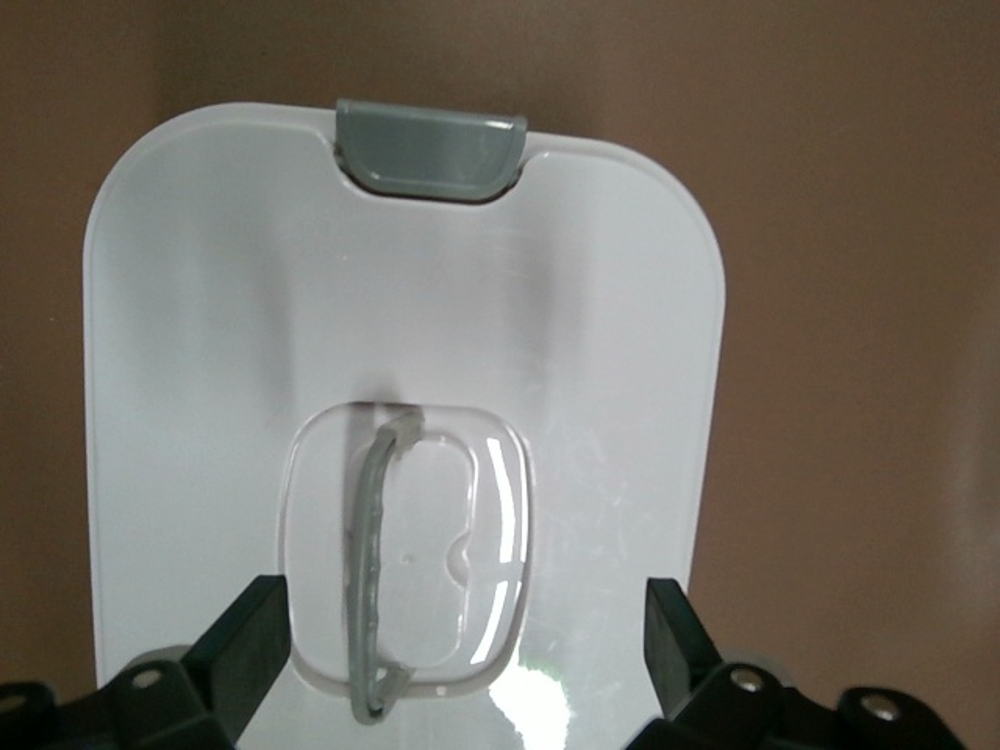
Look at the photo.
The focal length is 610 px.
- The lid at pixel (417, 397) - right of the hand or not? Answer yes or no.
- no
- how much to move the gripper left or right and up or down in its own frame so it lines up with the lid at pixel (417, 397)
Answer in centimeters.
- Move the gripper 2.2 centimeters left and 5.1 centimeters up.
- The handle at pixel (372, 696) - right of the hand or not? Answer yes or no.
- no
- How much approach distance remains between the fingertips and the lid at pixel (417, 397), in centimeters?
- Around 6.7 centimeters to go.
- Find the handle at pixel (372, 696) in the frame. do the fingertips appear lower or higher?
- The fingertips are higher in the frame.
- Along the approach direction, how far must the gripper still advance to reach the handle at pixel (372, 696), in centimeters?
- Looks like 5.3 centimeters.
